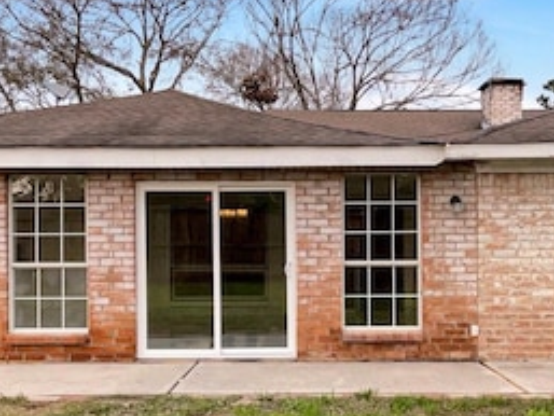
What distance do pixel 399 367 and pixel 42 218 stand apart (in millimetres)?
5011

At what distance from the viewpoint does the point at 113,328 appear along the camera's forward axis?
8.60m

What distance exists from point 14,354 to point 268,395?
13.1ft

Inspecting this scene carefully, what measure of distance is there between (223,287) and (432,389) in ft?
10.8

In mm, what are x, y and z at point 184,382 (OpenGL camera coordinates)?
(-1005, -1906, -7081)

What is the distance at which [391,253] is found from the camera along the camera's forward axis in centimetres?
871

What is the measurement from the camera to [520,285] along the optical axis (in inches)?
333

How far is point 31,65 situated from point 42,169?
48.9 feet

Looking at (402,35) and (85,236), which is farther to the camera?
(402,35)

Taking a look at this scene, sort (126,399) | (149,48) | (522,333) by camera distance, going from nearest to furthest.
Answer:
(126,399), (522,333), (149,48)

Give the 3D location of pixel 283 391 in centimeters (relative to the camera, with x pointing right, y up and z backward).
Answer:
(7, -186, -656)

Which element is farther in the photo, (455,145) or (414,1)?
(414,1)

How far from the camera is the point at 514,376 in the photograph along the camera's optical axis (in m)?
7.23

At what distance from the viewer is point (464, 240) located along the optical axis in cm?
860

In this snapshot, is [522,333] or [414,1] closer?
[522,333]

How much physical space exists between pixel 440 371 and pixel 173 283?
3.63 meters

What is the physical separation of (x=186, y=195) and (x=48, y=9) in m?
15.7

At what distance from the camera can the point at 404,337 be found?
843 centimetres

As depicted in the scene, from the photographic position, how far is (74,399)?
6.33m

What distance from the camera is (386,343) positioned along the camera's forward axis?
8446mm

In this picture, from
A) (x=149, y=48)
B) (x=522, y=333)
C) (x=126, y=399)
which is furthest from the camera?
(x=149, y=48)

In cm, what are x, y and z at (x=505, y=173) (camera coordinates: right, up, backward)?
(295, 41, -864)

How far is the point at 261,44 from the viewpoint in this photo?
23.0 metres
